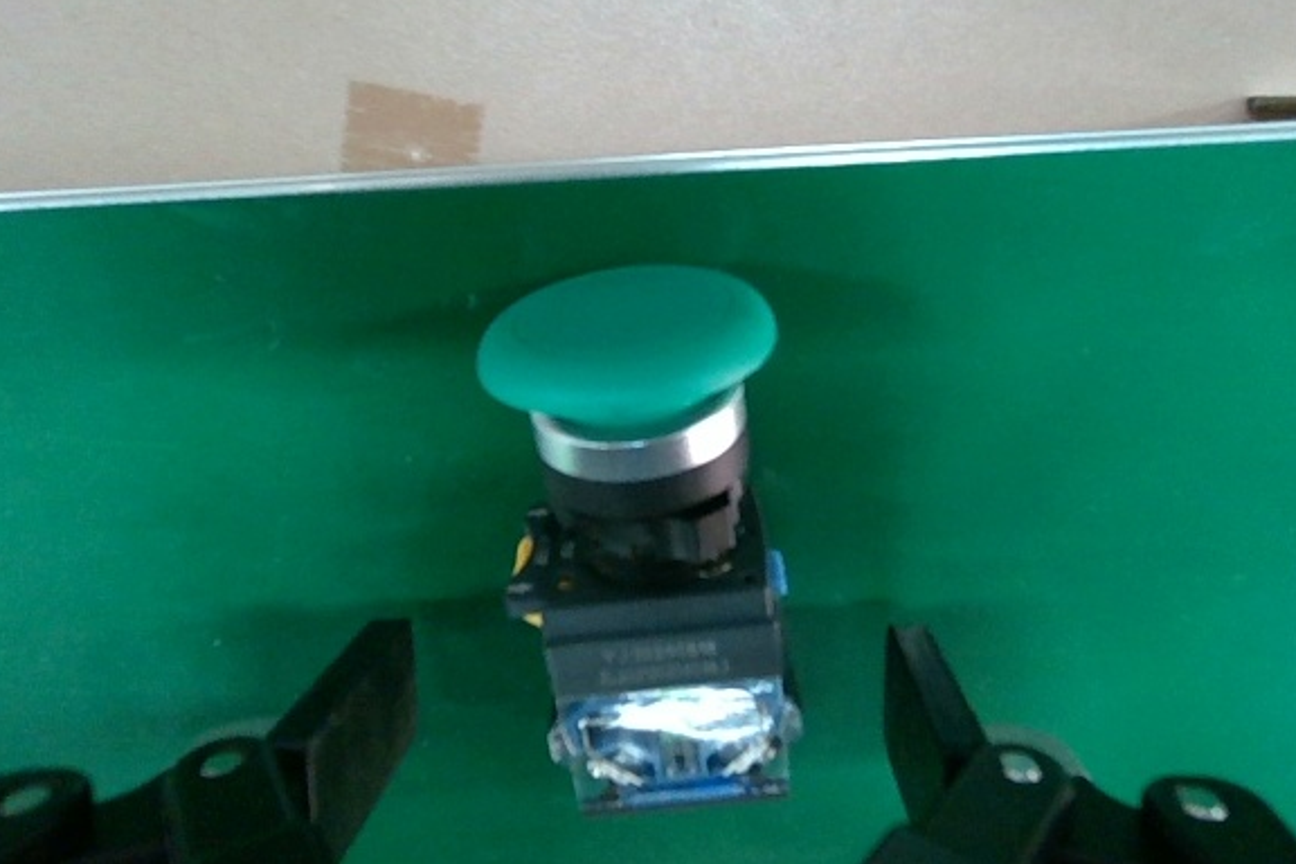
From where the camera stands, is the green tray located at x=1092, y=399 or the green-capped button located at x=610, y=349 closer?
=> green-capped button
